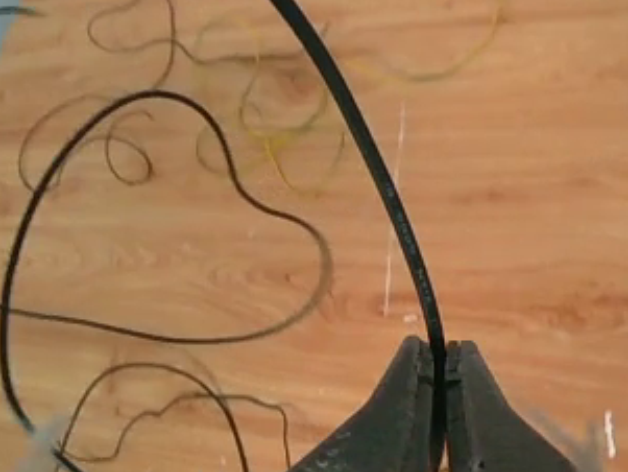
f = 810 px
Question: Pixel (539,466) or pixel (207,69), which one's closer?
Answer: Going with pixel (539,466).

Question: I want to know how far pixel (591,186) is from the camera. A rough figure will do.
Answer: Approximately 506mm.

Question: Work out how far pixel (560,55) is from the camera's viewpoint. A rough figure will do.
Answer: Around 556mm.

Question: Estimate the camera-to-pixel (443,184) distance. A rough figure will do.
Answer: It's about 571mm away.

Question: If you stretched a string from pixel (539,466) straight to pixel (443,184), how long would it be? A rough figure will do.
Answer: The distance is about 495mm.

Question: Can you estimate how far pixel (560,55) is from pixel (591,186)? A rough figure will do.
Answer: Roughly 108mm.

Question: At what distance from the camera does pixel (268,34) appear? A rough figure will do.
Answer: Approximately 730mm.

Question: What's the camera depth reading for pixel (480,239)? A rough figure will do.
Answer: Roughly 538mm.

